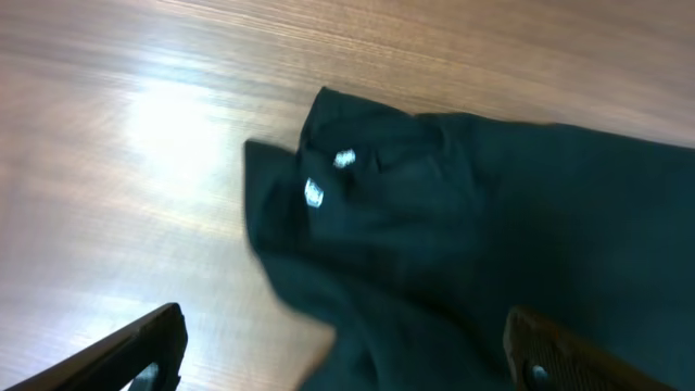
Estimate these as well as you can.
Question: Measured only along the gripper's pointing direction, how far away from the fingertips is the small white logo at (312,190), in cm?
Answer: 19.8

Question: Relative to the hand, does the black garment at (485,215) fall on the left or right?
Answer: right

Question: What advance is still needed to bring the fingertips level with the black garment, in cm?
Answer: 21.6

